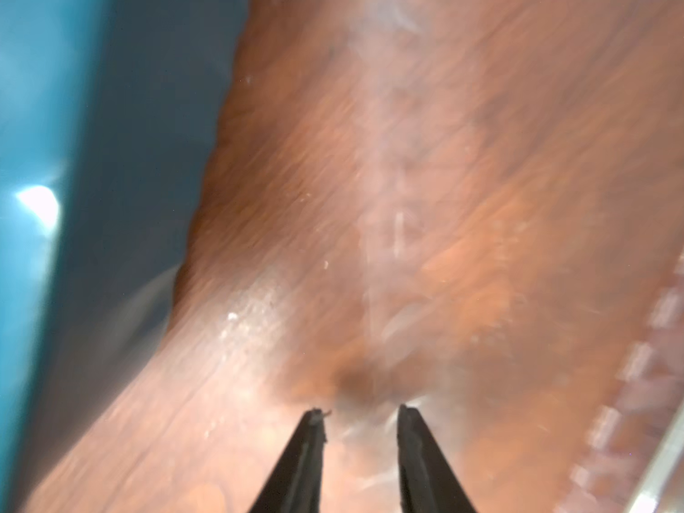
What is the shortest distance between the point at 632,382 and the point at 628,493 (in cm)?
4.8

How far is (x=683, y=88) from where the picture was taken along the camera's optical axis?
0.085 meters

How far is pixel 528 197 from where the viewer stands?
0.092 meters

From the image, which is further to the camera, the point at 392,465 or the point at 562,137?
the point at 392,465

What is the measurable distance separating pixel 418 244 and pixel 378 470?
0.263 feet

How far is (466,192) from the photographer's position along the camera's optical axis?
0.301 feet

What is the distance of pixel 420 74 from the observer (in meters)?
0.086

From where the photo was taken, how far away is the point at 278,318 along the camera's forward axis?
3.98 inches

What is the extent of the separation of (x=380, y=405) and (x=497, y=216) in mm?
72

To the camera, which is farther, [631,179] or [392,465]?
[392,465]

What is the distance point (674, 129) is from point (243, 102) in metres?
0.132

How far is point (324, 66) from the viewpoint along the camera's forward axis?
0.086m

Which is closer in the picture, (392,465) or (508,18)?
(508,18)

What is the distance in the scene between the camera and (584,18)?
3.22 inches

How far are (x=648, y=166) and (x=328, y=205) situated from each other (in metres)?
0.103

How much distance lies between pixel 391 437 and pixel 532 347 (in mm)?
58

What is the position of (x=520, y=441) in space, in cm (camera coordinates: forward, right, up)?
(10.9, 6.8, -6.5)

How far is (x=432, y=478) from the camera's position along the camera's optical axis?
0.225ft

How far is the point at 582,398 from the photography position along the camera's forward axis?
4.14 inches

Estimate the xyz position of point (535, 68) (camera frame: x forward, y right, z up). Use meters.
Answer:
(0.085, 0.057, 0.051)

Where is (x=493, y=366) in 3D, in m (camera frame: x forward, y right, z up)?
(0.103, 0.054, -0.036)
